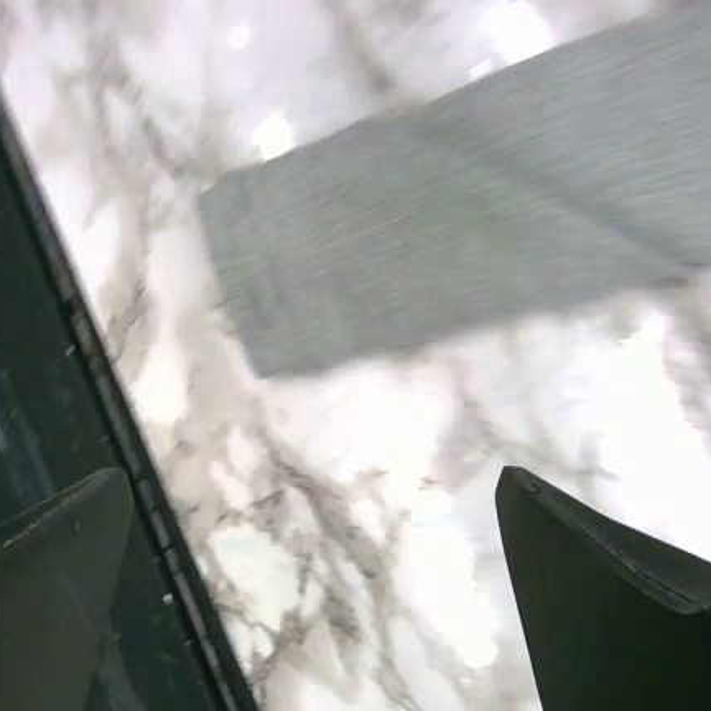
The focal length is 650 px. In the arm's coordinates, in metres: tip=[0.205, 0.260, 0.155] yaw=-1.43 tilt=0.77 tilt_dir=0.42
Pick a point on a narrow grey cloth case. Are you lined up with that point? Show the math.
Narrow grey cloth case: pixel (670, 144)
Going straight down, the gripper lands at: (405, 399)
Gap right in the image: about 0.094 m
Gap up in the image: about 0.094 m
Image right, in the arm's axes = (cos(yaw), sin(yaw)) = (cos(-1.43), sin(-1.43)) = (0.140, -0.990)
Image up, in the arm's axes = (-sin(yaw), cos(yaw)) = (0.990, 0.140)
Move = gap right * image right + gap up * image up = 0.094 * (0.140, -0.990) + 0.094 * (0.990, 0.140) = (0.106, -0.080) m
Goal = tip + move = (0.205, 0.260) + (0.106, -0.080) = (0.311, 0.180) m
Length of the move = sqrt(0.106^2 + (-0.080)^2) = 0.133 m
Lined up (within 0.02 m)? 0.133 >= 0.02, so no
